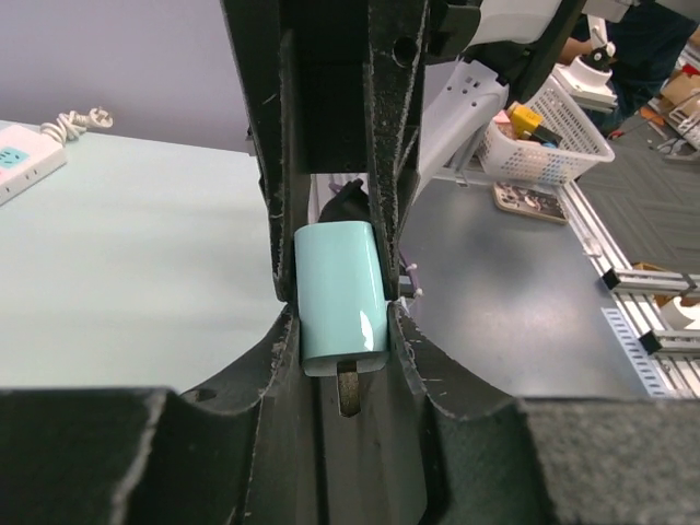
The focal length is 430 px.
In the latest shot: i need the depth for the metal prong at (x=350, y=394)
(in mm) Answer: The camera is 130 mm from the metal prong at (x=350, y=394).
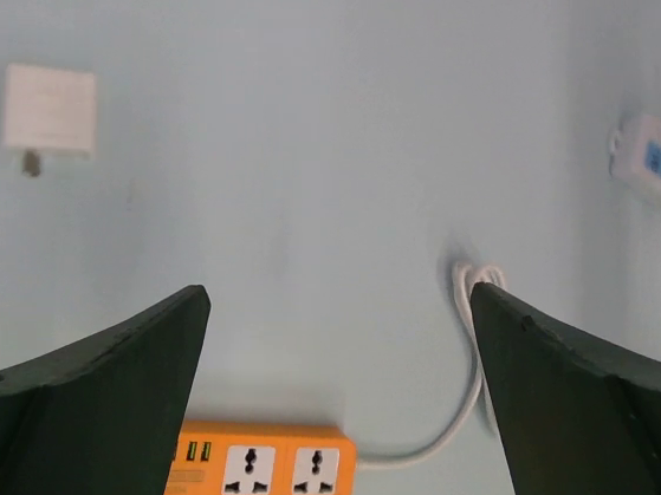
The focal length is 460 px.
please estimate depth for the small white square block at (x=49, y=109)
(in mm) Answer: The camera is 316 mm from the small white square block at (x=49, y=109).
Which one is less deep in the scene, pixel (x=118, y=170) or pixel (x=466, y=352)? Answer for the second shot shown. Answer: pixel (x=118, y=170)
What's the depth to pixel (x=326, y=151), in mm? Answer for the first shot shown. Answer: It's roughly 174 mm from the lens.
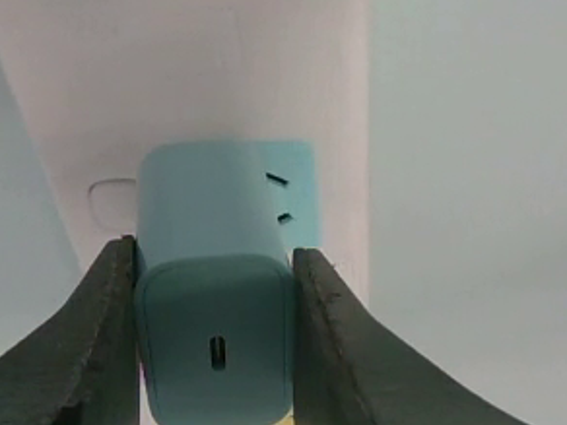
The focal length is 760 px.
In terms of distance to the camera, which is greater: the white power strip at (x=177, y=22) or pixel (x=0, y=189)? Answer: Looks like pixel (x=0, y=189).
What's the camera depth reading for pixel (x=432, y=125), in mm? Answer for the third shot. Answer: Close to 191 mm.
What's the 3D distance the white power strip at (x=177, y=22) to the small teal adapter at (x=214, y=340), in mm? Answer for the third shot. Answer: It comes to 65 mm.
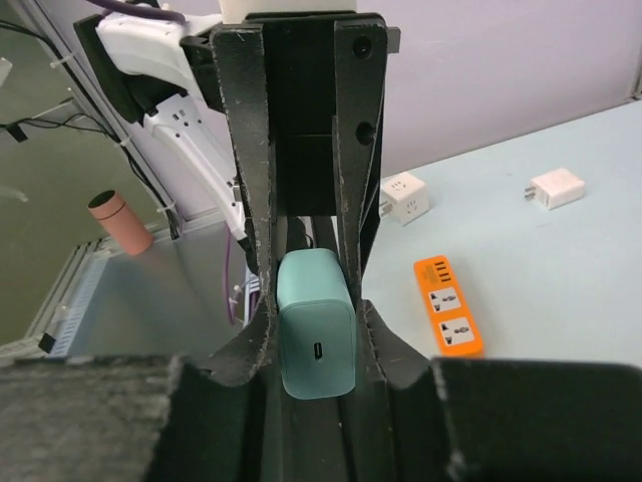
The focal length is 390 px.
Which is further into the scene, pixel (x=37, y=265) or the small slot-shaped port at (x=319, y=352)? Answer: pixel (x=37, y=265)
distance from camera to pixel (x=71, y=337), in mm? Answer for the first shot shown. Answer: It's about 448 mm away.
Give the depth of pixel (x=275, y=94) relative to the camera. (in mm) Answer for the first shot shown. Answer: 137 mm from the camera.
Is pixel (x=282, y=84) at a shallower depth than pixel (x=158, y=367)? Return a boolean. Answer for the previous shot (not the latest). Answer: False
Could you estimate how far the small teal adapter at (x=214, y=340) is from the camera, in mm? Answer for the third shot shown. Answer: Estimated at 127 mm.
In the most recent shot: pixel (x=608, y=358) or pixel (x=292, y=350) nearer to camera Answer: pixel (x=292, y=350)
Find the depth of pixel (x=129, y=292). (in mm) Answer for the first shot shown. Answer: 498 mm or so.
